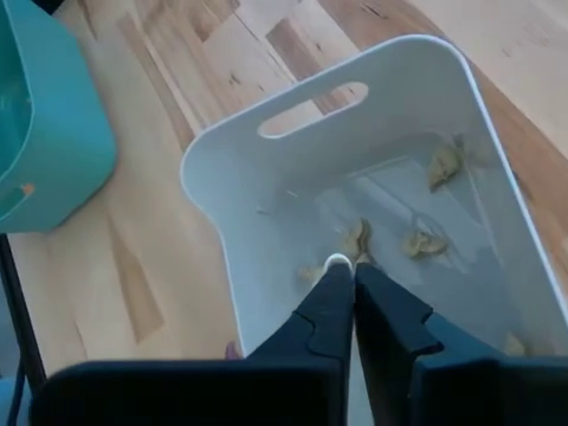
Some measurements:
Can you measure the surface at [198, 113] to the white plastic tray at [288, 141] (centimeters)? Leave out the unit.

12.2

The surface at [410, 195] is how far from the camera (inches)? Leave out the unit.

8.5

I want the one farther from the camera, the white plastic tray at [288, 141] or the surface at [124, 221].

surface at [124, 221]

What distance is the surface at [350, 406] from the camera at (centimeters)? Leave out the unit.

21.4

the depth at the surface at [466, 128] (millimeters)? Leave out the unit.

206

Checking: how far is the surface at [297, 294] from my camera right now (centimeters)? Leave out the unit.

24.2

